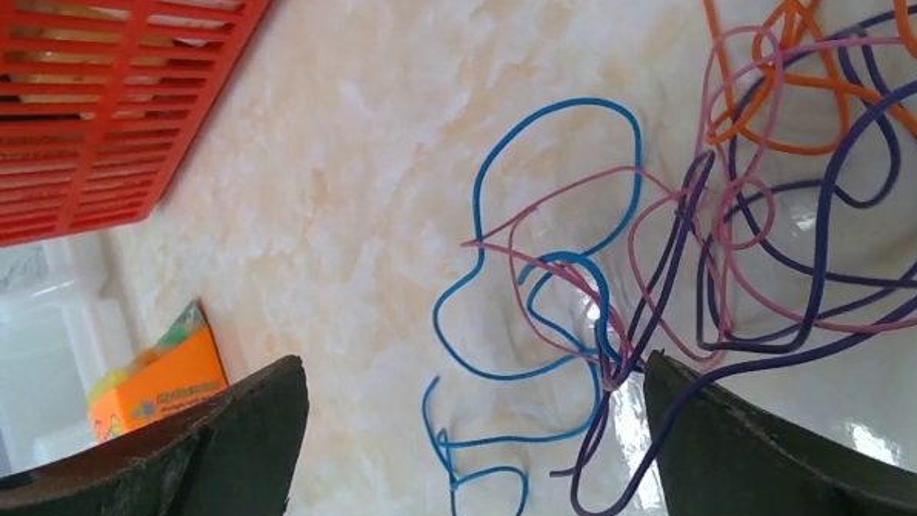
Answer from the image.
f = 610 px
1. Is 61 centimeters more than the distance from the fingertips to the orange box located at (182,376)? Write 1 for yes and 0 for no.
1
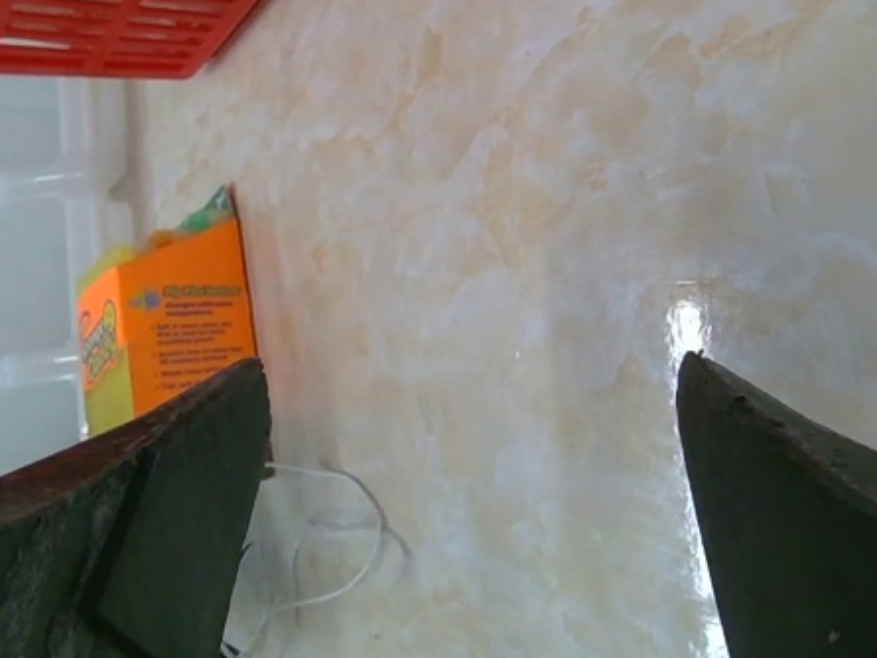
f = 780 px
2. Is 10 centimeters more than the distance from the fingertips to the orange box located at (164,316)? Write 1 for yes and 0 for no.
0
